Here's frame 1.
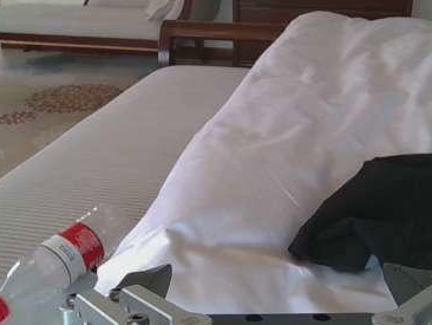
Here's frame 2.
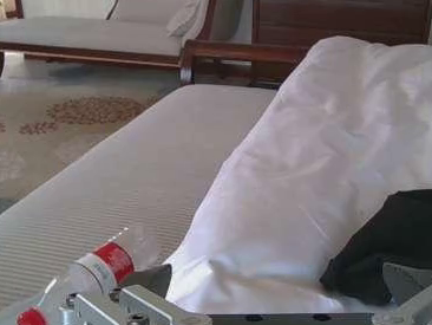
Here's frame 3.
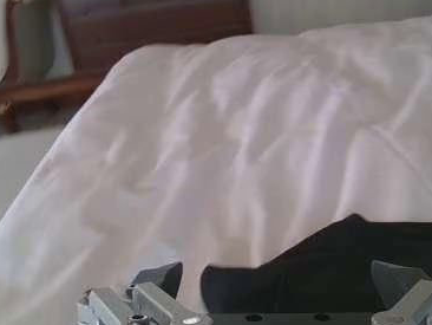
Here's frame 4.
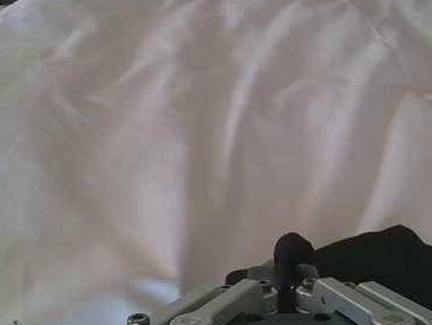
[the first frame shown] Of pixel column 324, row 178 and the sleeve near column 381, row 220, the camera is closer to the sleeve near column 381, row 220.
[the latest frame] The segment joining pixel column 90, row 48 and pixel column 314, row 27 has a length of 31.8 centimeters.
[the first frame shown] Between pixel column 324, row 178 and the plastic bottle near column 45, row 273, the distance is 34.6 centimeters.
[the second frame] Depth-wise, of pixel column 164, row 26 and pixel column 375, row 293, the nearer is pixel column 375, row 293.
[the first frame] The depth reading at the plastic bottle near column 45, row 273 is 56.8 centimeters.
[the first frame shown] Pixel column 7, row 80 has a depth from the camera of 322.8 centimeters.
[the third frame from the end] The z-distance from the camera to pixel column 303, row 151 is 62.3 centimeters.
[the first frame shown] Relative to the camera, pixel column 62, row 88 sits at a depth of 301.3 centimeters.
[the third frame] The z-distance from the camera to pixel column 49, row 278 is 40.1 centimeters.
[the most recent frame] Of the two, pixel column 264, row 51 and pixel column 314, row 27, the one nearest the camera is pixel column 264, row 51.
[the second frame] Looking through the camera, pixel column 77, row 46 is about 324.9 centimeters away.
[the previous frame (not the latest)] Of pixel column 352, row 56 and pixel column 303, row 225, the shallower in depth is pixel column 303, row 225.
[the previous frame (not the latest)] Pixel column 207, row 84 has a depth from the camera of 99.0 centimeters.
